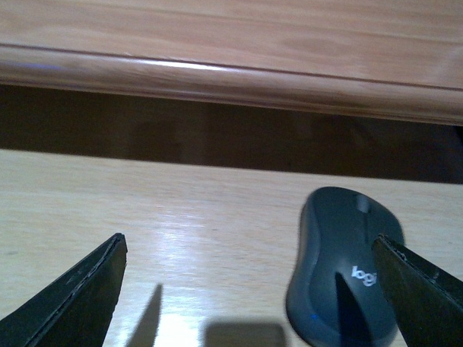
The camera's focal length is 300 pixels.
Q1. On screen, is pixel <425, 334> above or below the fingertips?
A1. below

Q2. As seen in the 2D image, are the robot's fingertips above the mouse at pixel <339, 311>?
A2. yes

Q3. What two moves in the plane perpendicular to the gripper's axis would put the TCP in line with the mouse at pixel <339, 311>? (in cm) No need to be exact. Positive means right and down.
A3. (5, 5)

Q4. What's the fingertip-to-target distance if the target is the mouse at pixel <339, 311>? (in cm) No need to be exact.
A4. 7

